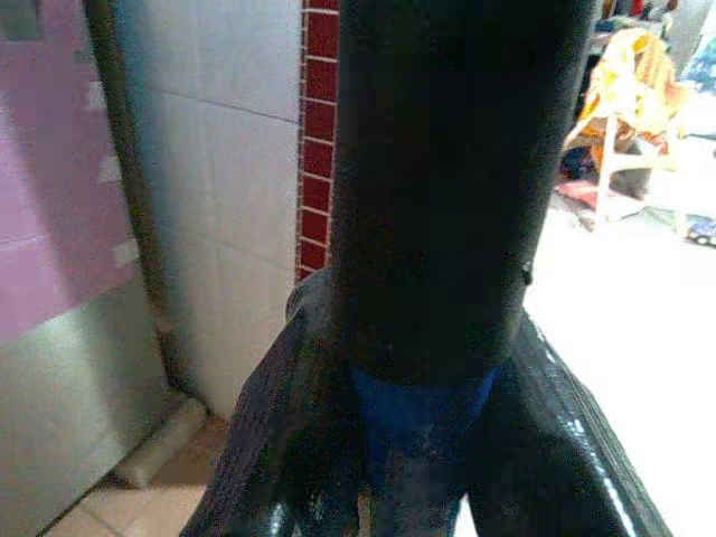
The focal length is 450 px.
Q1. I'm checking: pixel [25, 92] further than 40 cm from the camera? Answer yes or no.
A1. Yes

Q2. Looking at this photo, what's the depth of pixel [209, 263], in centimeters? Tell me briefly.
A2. The camera sees pixel [209, 263] at a depth of 80.4 cm.

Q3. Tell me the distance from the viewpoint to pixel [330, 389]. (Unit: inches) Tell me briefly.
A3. Looking through the camera, pixel [330, 389] is about 2.4 in away.

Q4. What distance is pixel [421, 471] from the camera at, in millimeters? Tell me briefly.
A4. The distance from the camera to pixel [421, 471] is 66 mm.

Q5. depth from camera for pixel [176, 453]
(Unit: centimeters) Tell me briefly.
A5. From the lens, pixel [176, 453] is about 94.7 cm away.

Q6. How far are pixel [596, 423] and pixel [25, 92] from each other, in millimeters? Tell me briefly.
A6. The straight-line distance between pixel [596, 423] and pixel [25, 92] is 674 mm.

